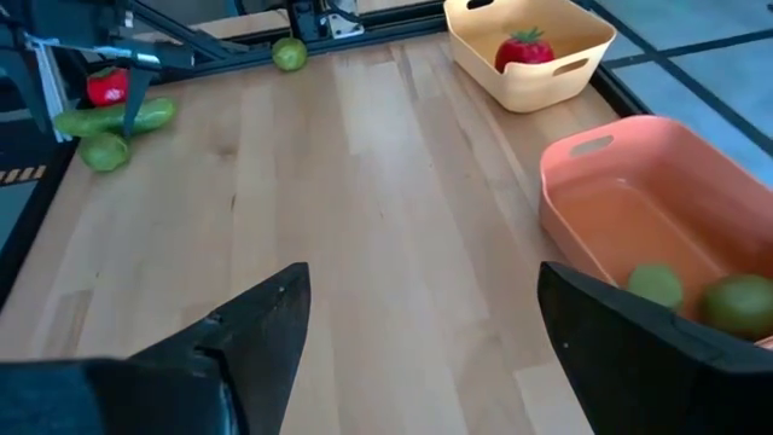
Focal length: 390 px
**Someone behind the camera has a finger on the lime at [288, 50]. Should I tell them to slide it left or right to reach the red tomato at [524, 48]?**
right

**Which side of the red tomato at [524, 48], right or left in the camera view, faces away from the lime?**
right

